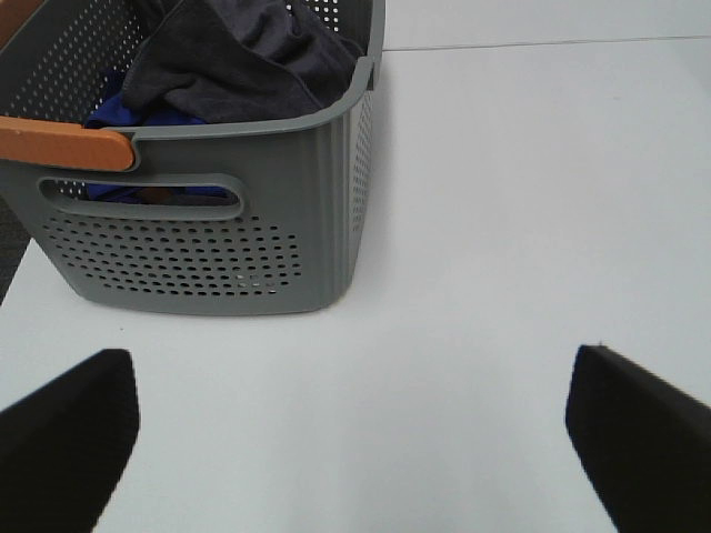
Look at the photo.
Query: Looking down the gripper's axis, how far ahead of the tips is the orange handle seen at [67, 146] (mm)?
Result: 189 millimetres
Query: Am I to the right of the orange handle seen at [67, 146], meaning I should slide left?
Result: yes
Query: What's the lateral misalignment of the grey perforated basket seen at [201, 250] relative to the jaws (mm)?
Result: left by 97 millimetres
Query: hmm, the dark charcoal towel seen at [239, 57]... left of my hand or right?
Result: left
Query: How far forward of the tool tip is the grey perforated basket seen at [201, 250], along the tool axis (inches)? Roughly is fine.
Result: 9 inches
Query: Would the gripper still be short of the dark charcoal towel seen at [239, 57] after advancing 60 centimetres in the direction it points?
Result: no
